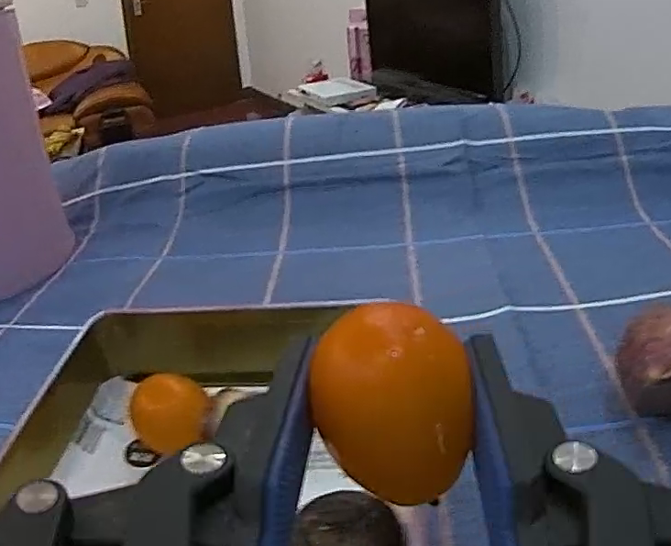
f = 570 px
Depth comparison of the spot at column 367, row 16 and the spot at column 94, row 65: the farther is the spot at column 94, row 65.
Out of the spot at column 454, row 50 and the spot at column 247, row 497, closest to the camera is the spot at column 247, row 497.
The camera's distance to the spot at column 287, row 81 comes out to 3.62 m.
